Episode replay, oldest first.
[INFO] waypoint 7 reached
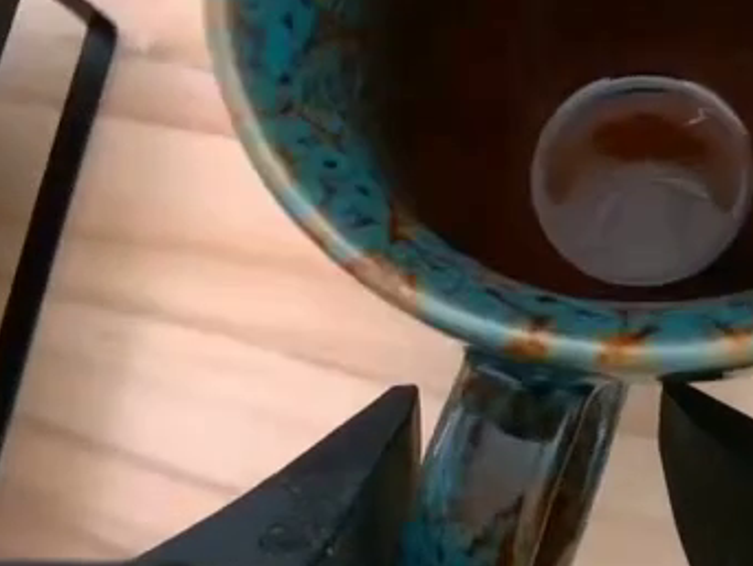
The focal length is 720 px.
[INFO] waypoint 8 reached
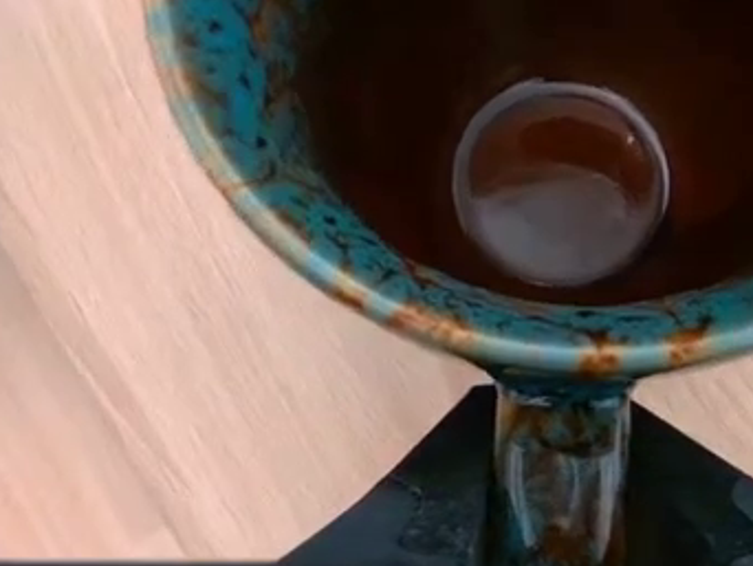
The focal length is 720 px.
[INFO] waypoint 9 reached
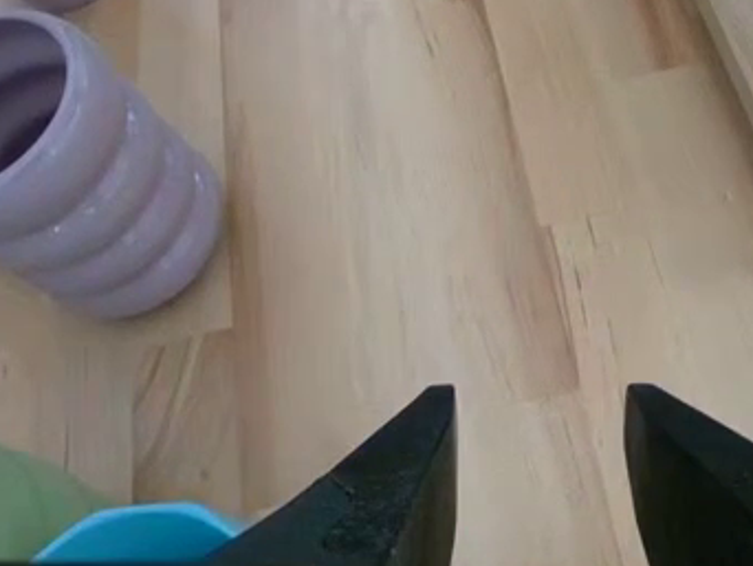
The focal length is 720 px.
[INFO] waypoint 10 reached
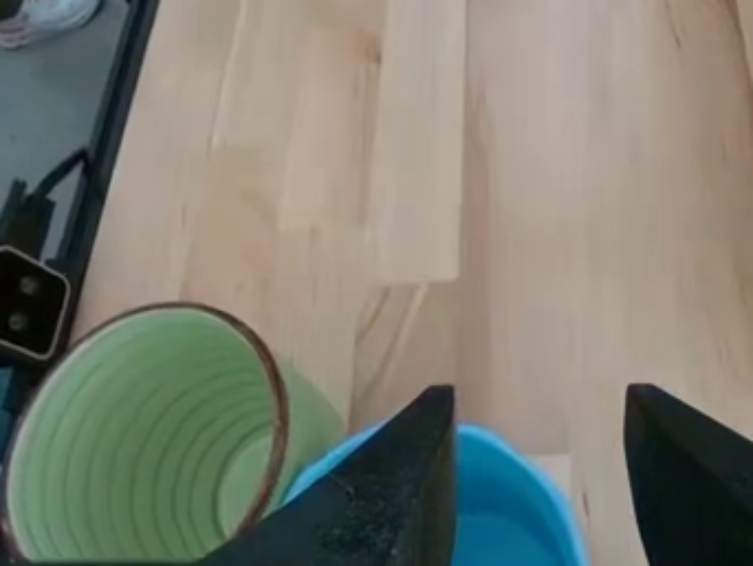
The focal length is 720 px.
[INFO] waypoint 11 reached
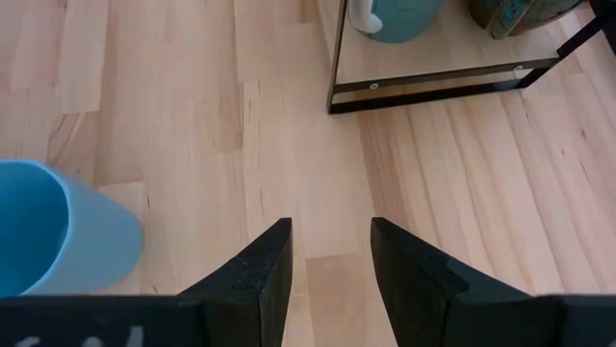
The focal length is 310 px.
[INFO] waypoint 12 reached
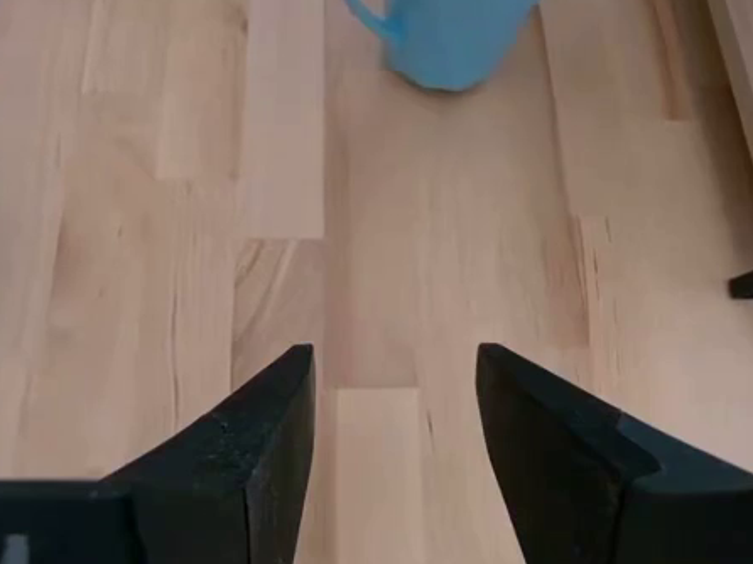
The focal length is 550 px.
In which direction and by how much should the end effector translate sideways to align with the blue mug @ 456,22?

right: 0.040 m

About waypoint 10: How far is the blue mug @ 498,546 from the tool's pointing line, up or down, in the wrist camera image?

down: 0.130 m

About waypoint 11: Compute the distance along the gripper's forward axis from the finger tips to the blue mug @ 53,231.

0.126 m

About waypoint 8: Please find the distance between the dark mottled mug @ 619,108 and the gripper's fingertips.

0.081 m

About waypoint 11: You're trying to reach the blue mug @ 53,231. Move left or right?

left

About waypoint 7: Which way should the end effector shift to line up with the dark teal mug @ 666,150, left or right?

right

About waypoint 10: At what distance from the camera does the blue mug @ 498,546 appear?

0.269 m

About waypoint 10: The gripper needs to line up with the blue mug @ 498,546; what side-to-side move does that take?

left: 0.005 m

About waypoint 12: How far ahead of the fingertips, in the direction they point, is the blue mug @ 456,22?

0.192 m

